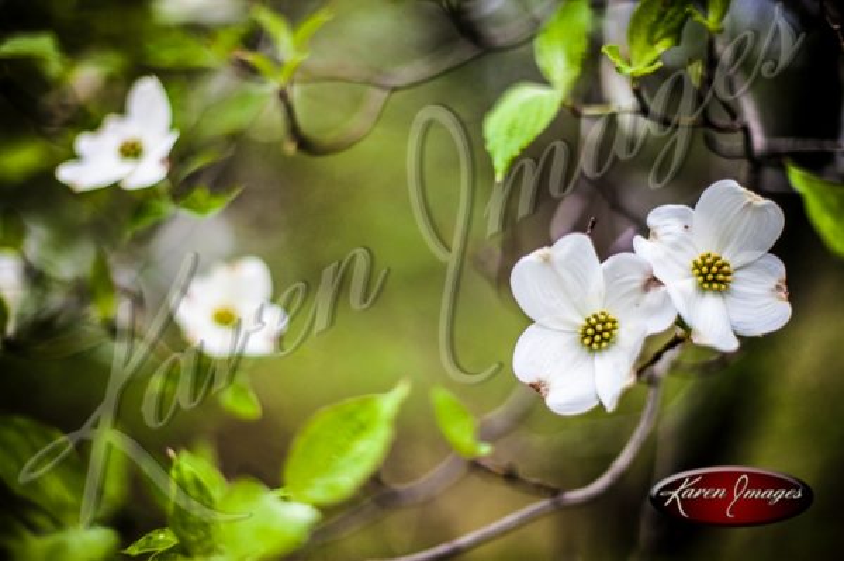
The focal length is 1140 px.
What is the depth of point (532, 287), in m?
0.48
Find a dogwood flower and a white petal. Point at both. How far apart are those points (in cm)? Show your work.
Dogwood flower: at (584, 322), depth ≈ 48.2 cm
White petal: at (736, 222), depth ≈ 47.4 cm
Gap in the image plane ≈ 7.5 cm
Depth gap = 48.2 − 47.4 = 0.8 cm
Straight-line distance = √(gap in the image plane² + depth gap²) = √(7.5² + 0.8²) = 7.5 cm
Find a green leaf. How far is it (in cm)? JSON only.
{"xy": [342, 447], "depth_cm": 50.8}
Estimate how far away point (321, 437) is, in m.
0.51
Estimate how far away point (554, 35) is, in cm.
55.5
